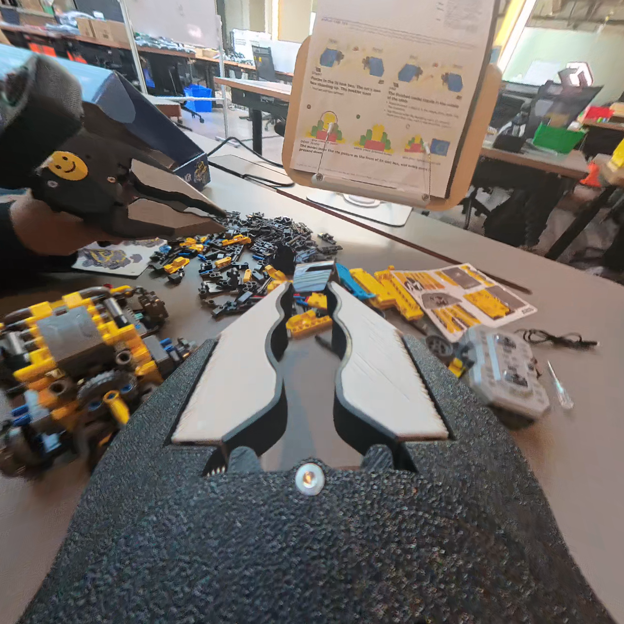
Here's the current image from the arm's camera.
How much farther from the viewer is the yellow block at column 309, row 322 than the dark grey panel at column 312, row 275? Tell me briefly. Just about 14.5 cm.
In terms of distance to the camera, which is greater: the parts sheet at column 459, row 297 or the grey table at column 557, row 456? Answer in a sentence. The parts sheet is further away.
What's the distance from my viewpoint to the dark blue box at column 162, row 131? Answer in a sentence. Its depth is about 40.9 cm.
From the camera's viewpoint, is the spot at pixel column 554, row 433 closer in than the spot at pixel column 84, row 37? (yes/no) Yes.
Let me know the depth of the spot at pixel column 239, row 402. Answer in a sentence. That's 7.1 cm.
